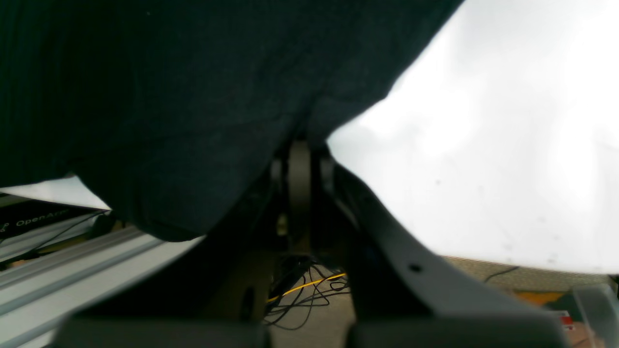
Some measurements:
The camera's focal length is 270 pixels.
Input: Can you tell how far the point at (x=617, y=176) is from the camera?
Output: 116 mm
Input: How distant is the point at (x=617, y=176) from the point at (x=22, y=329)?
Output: 388 mm
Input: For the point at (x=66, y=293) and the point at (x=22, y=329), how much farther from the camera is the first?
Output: 31 mm
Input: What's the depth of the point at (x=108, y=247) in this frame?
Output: 276 mm
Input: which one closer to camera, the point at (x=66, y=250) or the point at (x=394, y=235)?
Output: the point at (x=394, y=235)
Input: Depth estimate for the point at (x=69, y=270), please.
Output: 240 mm
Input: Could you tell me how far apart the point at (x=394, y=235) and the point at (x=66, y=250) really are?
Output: 336 mm
